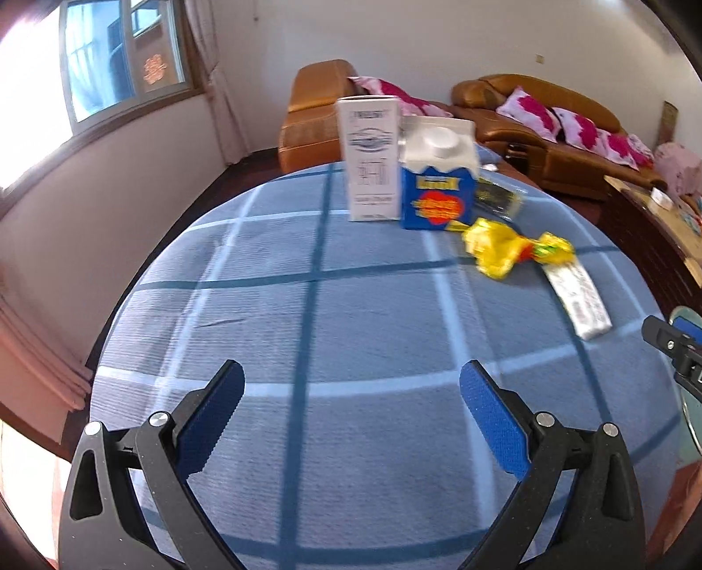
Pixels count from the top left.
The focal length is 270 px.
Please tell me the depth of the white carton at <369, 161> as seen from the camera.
9.4 inches

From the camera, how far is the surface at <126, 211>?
41.2 inches

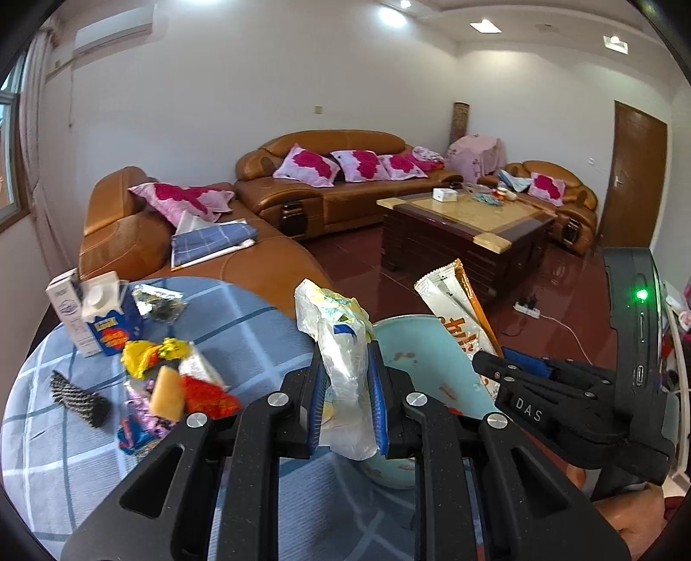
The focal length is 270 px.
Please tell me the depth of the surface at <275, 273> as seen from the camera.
35.8 inches

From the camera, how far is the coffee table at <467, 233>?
43.3 inches

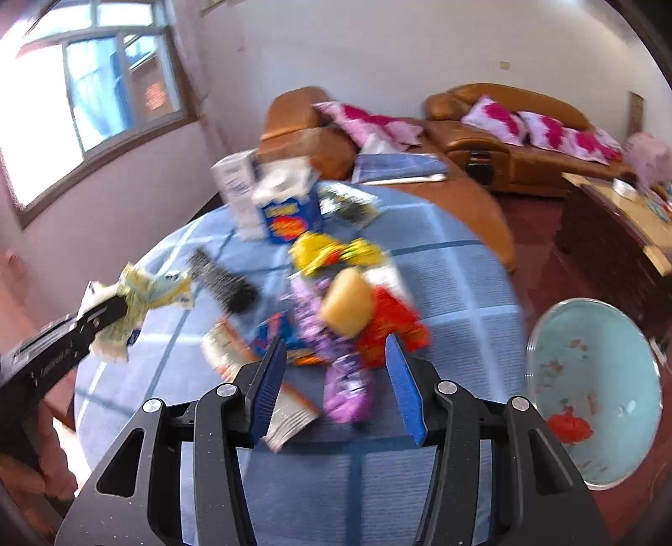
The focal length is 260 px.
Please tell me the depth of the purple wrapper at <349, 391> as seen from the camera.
6.3 inches

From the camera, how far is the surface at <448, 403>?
2.6 inches

